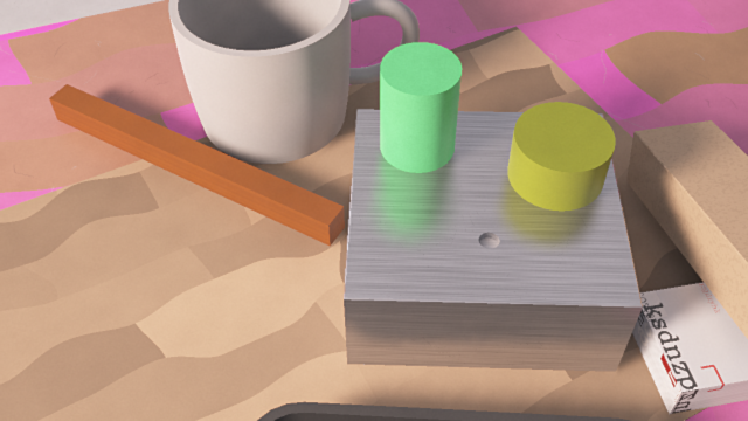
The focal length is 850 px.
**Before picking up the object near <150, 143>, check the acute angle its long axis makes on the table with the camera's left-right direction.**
30°

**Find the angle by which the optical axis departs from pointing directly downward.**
41°

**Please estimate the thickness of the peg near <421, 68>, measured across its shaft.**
3.7cm

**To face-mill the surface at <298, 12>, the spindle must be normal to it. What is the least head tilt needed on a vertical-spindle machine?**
88°

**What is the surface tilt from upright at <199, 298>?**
90°

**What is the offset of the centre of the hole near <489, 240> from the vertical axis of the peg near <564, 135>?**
5.3cm

